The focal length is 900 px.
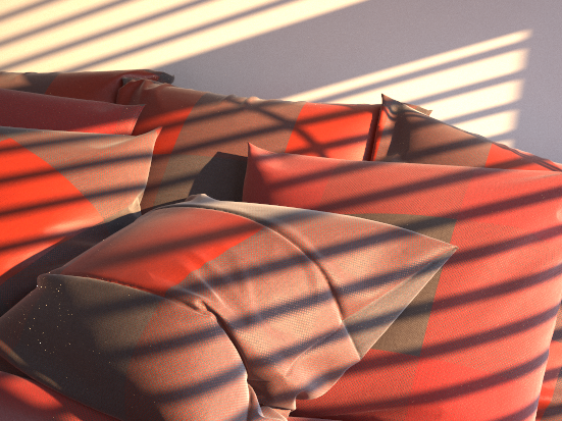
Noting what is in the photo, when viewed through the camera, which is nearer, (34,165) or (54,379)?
(54,379)

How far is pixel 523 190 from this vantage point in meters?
1.61

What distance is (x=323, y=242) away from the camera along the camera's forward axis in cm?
146

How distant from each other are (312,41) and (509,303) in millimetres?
1068

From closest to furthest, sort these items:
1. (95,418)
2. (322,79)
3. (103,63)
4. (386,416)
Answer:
(95,418)
(386,416)
(322,79)
(103,63)

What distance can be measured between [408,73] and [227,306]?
43.2 inches

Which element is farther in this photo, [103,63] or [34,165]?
[103,63]

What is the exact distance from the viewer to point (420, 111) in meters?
2.11

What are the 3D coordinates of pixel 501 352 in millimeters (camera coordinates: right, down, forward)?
(361, 231, 1448)

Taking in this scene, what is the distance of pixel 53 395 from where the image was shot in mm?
1375

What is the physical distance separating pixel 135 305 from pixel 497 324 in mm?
589

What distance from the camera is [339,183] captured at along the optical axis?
1.75m

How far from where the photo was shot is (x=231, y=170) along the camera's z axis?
1.99m

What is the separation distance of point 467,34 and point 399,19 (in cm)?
17

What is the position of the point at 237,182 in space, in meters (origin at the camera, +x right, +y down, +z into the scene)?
(-0.09, -0.06, 1.97)

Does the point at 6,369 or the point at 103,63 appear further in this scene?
the point at 103,63

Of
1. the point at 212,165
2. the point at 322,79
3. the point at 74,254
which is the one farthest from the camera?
the point at 322,79

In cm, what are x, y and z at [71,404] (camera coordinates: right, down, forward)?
(-31, 29, 136)

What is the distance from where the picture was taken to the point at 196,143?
6.75ft

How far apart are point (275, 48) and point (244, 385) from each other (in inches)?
49.2

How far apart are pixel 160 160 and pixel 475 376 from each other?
941mm

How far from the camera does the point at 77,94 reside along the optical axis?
2297 mm

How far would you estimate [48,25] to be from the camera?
2614 mm
